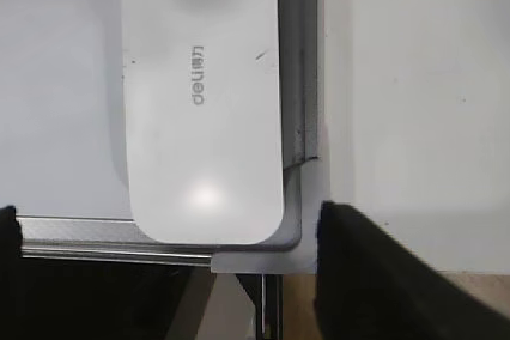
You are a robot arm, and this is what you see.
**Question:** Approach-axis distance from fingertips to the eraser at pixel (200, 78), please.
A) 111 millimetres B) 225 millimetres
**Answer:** A) 111 millimetres

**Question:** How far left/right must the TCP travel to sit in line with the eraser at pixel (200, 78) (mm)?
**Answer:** right: 15 millimetres

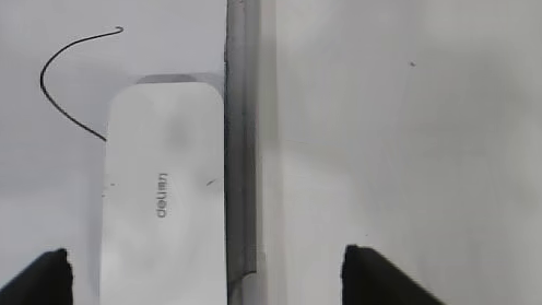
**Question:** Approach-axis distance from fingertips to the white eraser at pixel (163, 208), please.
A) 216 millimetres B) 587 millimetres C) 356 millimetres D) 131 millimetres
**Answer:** D) 131 millimetres

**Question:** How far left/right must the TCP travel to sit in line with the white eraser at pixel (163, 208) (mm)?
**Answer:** left: 17 millimetres

